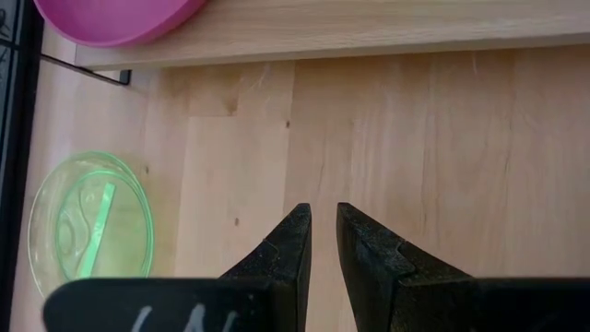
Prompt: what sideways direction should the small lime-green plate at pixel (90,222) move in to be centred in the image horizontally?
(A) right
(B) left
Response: A

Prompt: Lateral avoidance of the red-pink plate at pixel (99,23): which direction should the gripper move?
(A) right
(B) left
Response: A

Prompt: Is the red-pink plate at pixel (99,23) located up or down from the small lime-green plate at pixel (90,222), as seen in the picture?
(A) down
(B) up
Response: B

